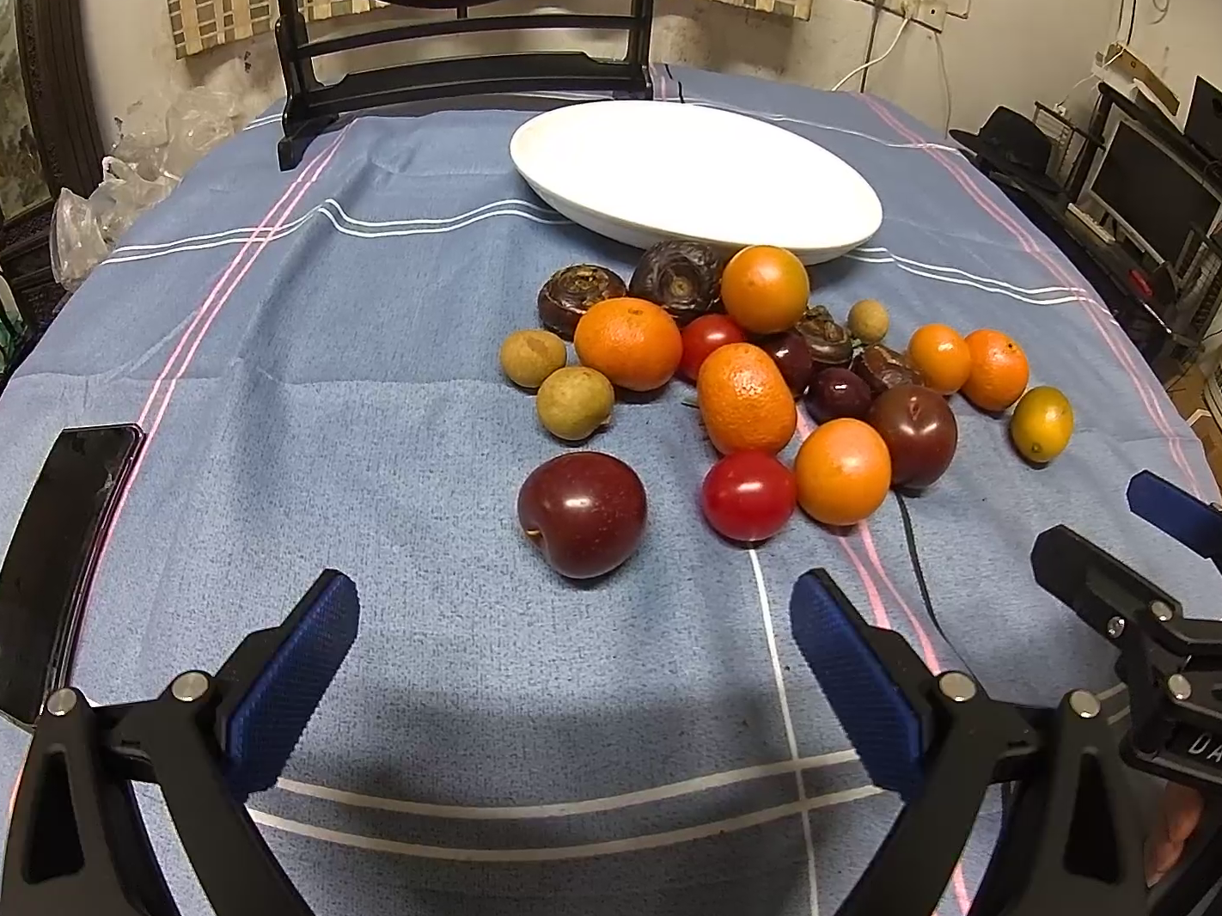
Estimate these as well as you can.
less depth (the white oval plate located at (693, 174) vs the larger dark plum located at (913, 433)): larger dark plum
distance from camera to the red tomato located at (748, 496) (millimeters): 162
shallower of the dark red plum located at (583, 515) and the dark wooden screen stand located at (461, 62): dark red plum
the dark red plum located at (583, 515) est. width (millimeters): 36
